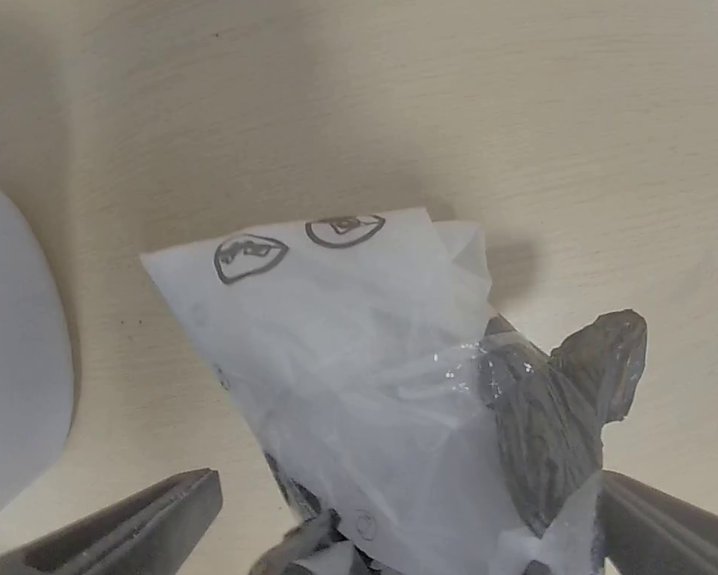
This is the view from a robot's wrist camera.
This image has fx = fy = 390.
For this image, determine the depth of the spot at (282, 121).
Maybe 144 millimeters.

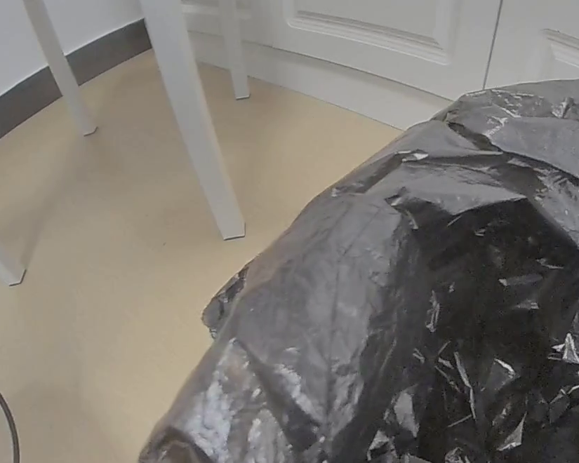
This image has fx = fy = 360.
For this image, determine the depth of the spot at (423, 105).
Maybe 494 millimeters.

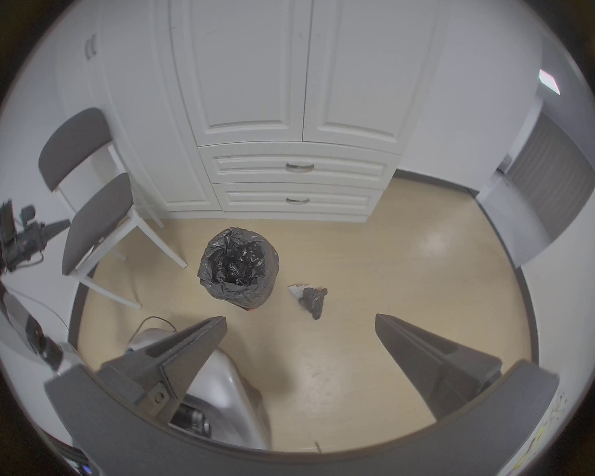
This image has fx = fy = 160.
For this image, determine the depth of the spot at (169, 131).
Maybe 428 millimeters.

